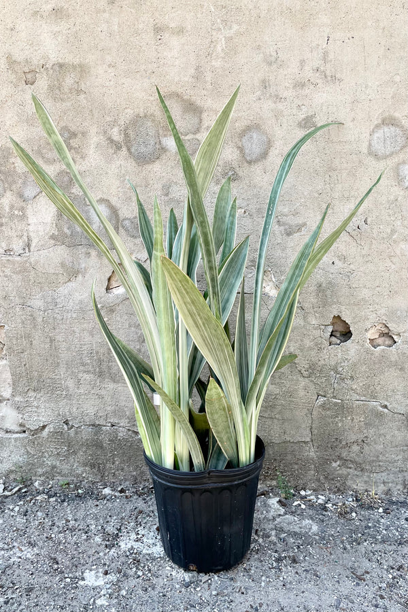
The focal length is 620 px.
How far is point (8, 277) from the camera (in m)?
1.75
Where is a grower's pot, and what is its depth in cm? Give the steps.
Position in the image: (206, 513)
Opposite edges: (176, 563), (258, 436)
Size in pixels = √((258 - 176)² + (563 - 436)²) = 151 px
True size ≈ 33.8 cm
Distance from the camera = focal length · true size / size in pixels = 620 · 33.8 / 151 = 138.8 cm
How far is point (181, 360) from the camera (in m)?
1.37
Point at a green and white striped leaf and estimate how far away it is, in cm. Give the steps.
Position in the image: (117, 242)
Opposite edges: (33, 95), (158, 375)
Size in pixels = √((158 - 33)² + (375 - 95)²) = 307 px
True size ≈ 66.7 cm
Distance from the camera = focal length · true size / size in pixels = 620 · 66.7 / 307 = 134.7 cm
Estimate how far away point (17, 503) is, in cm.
173.5
